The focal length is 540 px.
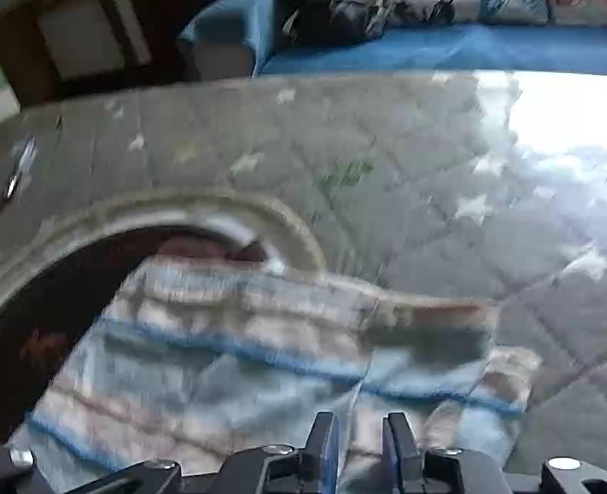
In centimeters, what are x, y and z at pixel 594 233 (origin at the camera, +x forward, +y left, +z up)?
(24.8, -14.8, 0.9)

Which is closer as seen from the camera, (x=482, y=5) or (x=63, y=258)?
(x=63, y=258)

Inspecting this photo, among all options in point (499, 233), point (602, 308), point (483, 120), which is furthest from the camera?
point (483, 120)

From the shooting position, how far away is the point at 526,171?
0.302 meters

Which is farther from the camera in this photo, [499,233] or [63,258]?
[63,258]

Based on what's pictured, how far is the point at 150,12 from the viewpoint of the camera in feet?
8.285

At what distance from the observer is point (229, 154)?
0.412m

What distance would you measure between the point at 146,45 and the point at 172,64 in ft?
0.579

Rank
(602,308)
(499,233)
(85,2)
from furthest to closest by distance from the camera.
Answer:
1. (85,2)
2. (499,233)
3. (602,308)

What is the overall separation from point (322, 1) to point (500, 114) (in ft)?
3.888

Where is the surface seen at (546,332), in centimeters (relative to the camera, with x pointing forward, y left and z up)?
(20.9, -10.2, -3.5)

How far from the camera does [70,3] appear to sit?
2541 millimetres

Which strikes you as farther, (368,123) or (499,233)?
(368,123)

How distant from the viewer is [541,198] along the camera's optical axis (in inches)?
10.98

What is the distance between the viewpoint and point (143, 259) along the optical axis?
340mm

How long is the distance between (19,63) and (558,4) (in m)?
2.925

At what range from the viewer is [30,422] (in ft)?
0.814

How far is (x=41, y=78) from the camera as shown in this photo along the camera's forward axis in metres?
2.974

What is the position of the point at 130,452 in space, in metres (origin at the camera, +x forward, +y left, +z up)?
(0.217, 0.078, -0.088)

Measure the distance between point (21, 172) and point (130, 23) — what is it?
235.6 cm

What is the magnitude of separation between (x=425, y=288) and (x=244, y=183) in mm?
169

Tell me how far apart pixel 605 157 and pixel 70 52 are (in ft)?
10.370

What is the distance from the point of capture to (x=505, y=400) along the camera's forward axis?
18.5 centimetres
